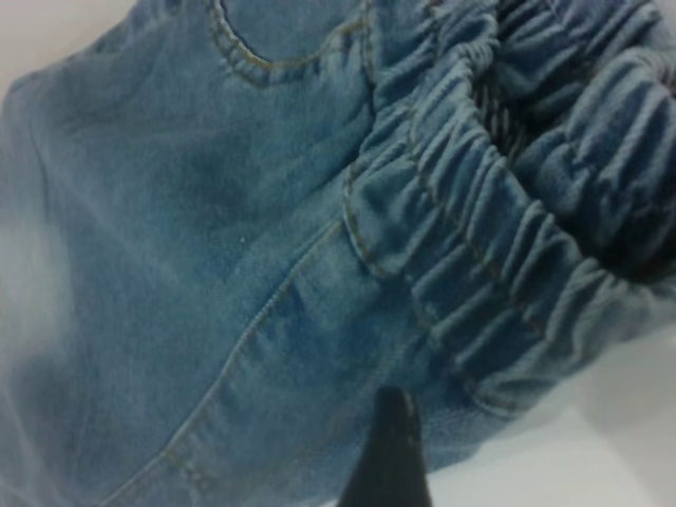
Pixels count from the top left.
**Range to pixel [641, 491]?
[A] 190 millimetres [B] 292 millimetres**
A

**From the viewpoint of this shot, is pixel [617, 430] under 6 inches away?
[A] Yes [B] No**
B

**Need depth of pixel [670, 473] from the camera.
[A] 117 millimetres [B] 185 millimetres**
B

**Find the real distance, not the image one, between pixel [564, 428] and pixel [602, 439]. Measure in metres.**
0.012 metres

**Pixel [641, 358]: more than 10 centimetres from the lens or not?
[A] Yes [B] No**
A

